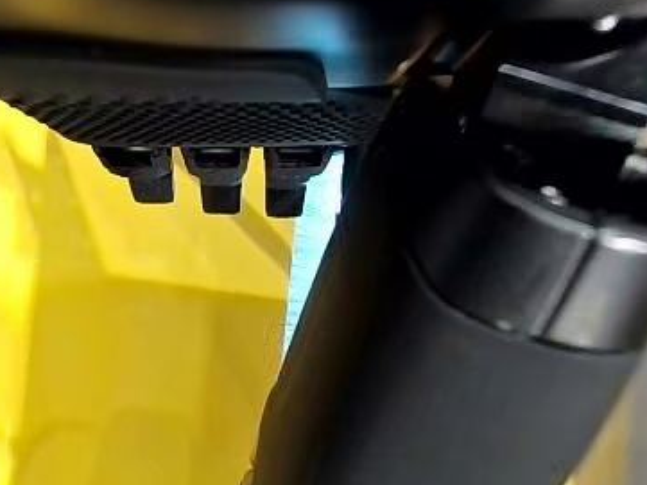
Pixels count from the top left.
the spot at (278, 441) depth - 7.3 centimetres
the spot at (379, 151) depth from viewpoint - 6.5 centimetres
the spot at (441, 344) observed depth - 5.4 centimetres
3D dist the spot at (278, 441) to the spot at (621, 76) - 5.7 centimetres
